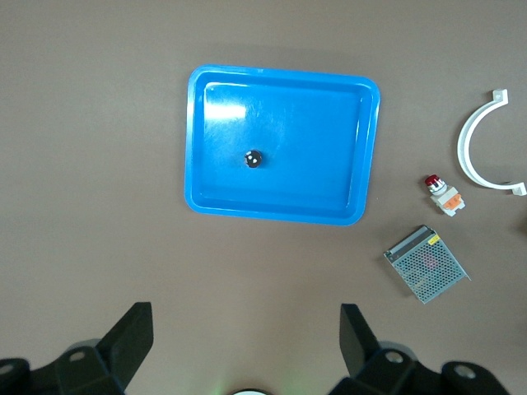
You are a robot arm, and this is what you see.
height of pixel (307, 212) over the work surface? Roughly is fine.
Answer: It's 0.02 meters up.
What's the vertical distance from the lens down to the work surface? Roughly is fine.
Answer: The camera is at 0.61 meters.
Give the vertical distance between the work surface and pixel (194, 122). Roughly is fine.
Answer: It's 0.02 meters up.
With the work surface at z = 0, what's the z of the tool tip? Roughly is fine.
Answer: The drop is 0.46 meters.
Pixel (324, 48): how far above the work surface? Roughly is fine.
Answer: It's 0.00 meters up.
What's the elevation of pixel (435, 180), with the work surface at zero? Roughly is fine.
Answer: It's 0.02 meters up.
